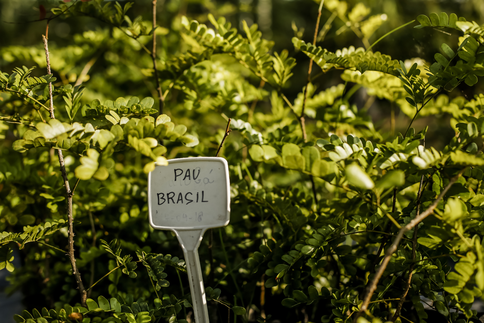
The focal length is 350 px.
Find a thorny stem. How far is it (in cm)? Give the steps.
Position in the image: (67, 189)
Edges: (48, 20), (83, 305)
Apparent span = √((83 - 48)² + (305 - 20)²) = 287 px
True span ≈ 27.0 cm
Depth = focal length · true span / apparent span = 350 · 27.0 / 287 = 32.9 cm
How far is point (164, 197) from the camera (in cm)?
33.5
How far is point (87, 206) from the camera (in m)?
0.426
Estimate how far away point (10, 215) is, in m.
0.437
